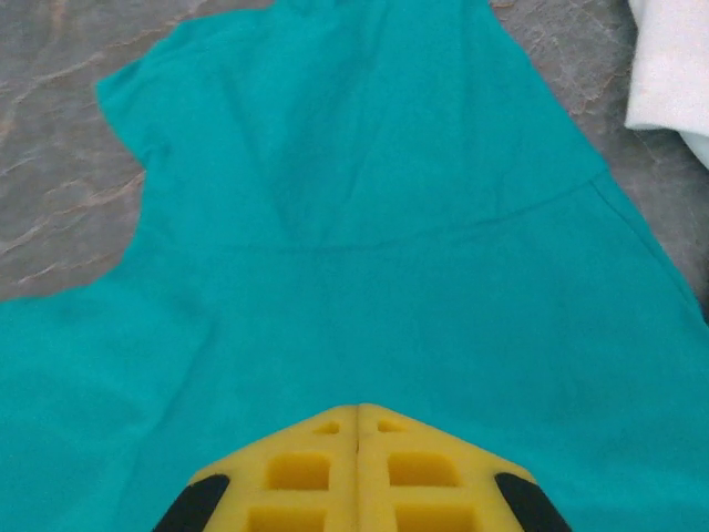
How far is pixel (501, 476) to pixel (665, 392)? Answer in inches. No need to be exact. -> 4 inches
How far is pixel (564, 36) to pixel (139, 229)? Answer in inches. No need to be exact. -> 7 inches
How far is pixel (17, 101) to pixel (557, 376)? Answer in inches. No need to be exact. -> 11 inches
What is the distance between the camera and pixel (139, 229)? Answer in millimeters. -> 187 millimeters
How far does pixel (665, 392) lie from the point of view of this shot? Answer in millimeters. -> 130 millimeters
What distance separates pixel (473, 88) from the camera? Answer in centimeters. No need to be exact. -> 16 centimeters
